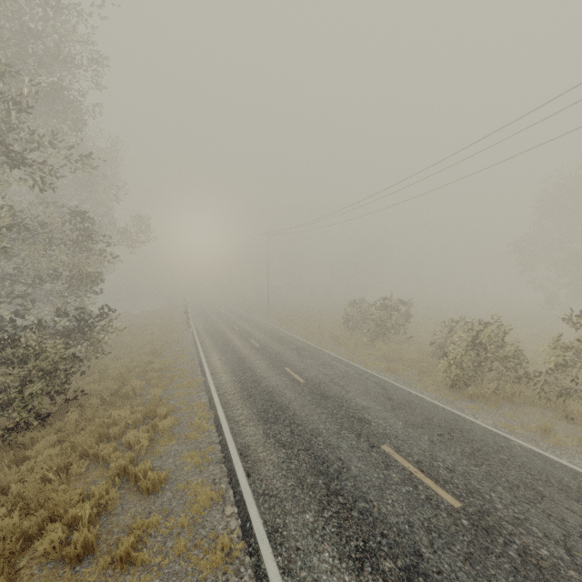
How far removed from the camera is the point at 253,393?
11.5 metres

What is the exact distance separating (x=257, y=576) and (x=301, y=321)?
25798 millimetres

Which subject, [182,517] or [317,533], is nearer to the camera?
[317,533]

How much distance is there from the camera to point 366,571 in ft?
14.5

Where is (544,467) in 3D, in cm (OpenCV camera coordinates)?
(586, 409, 673)

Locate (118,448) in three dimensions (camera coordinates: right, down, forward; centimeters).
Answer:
(-490, 449, 828)

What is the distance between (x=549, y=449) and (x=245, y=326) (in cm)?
2269

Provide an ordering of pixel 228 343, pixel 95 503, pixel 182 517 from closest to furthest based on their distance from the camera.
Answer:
pixel 182 517, pixel 95 503, pixel 228 343

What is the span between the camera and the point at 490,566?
4.40 meters

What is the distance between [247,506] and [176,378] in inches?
373

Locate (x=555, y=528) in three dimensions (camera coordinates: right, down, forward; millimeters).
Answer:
(4578, 4121, 5043)

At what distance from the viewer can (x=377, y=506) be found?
564 cm

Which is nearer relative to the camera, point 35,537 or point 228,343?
point 35,537

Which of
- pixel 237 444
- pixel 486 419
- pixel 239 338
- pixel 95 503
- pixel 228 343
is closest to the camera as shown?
pixel 95 503

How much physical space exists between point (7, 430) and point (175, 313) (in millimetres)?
34363

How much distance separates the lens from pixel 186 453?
778cm

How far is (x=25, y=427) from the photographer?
27.8ft

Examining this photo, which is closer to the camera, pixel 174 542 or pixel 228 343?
pixel 174 542

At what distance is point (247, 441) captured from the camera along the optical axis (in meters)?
8.15

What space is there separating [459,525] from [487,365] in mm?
7745

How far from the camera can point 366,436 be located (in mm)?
8102
